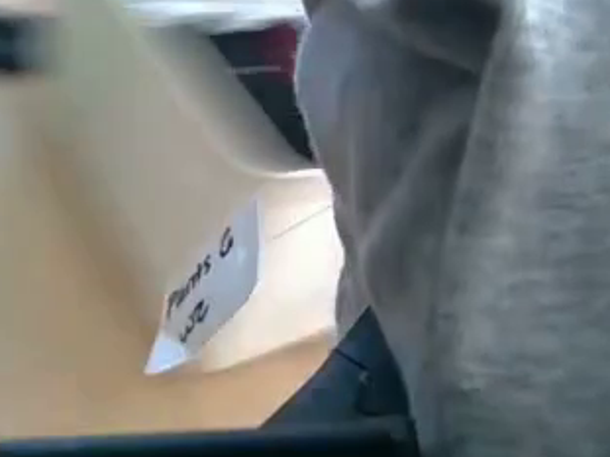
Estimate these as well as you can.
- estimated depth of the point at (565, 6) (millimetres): 73
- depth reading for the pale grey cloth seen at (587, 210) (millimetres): 68
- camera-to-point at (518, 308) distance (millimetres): 68
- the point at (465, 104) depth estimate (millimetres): 78
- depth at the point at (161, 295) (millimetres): 490
